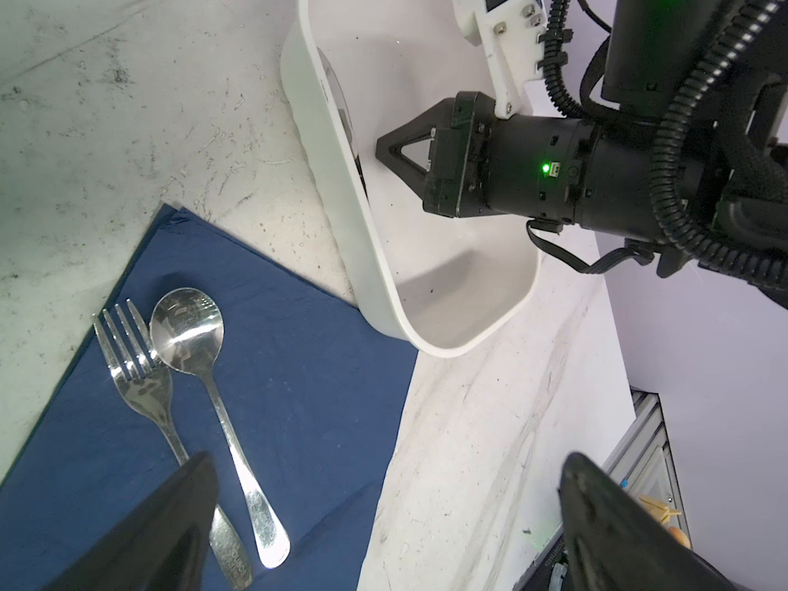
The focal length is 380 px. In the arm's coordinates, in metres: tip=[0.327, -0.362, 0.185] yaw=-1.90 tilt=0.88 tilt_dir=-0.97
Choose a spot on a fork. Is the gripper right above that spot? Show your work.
Fork: pixel (145, 389)
Spot straight below the gripper: (227, 400)
Gap right in the picture ≈ -0.042 m
Gap up in the picture ≈ 0.009 m
Picture right, in the arm's axes = (cos(yaw), sin(yaw)) = (cos(-1.90), sin(-1.90)) = (-0.323, -0.946)
Picture up, in the arm's axes = (-sin(yaw), cos(yaw)) = (0.946, -0.323)
Move = gap right × picture right + gap up × picture up = -0.042 × (-0.323, -0.946) + 0.009 × (0.946, -0.323) = (0.022, 0.037) m
Target = tip + move = (0.327, -0.362) + (0.022, 0.037) = (0.349, -0.325) m
Distance to move = √(0.022² + 0.037²) = 0.043 m
Lined up (within 0.02 m)? 0.043 ≥ 0.02, so no
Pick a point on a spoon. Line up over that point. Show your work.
Spoon: pixel (191, 331)
Spot straight below the gripper: (227, 400)
Gap right in the picture ≈ -0.024 m
Gap up in the picture ≈ 0.037 m
Picture right, in the arm's axes = (cos(yaw), sin(yaw)) = (cos(-1.90), sin(-1.90)) = (-0.323, -0.946)
Picture up, in the arm's axes = (-sin(yaw), cos(yaw)) = (0.946, -0.323)
Move = gap right × picture right + gap up × picture up = -0.024 × (-0.323, -0.946) + 0.037 × (0.946, -0.323) = (0.043, 0.011) m
Target = tip + move = (0.327, -0.362) + (0.043, 0.011) = (0.370, -0.351) m
Distance to move = √(0.043² + 0.011²) = 0.044 m
Already lined up (within 0.02 m)? 0.044 ≥ 0.02, so no
